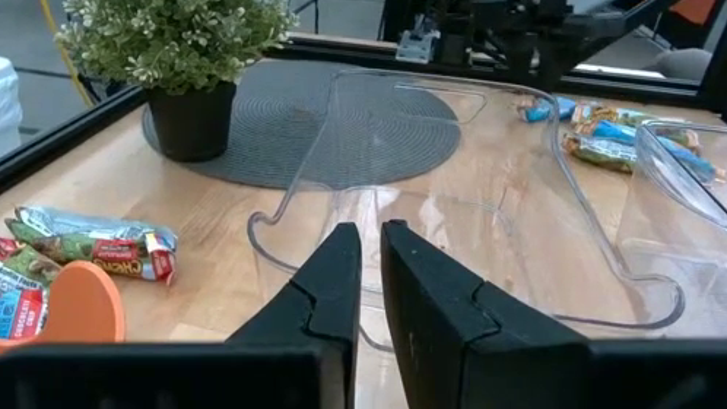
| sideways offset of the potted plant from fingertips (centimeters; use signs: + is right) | -12.3 |
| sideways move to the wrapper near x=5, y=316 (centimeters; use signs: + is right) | -18.3 |
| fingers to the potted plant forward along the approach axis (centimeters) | 28.1 |
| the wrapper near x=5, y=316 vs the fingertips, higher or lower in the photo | lower |
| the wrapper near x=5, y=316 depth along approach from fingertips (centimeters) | 11.2 |
